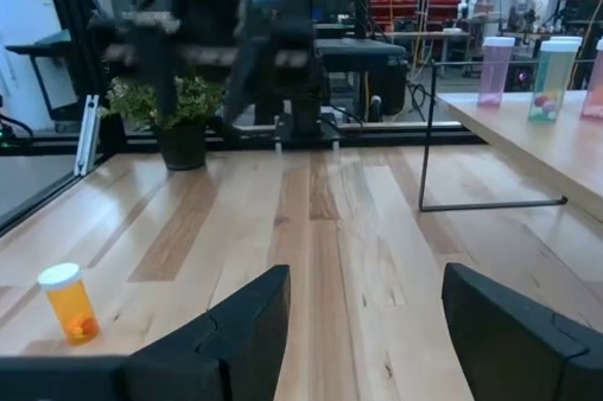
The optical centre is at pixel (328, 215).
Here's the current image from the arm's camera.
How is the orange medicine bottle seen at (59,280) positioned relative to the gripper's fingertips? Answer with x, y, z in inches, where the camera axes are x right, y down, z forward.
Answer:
[-8.1, 1.1, 6.5]
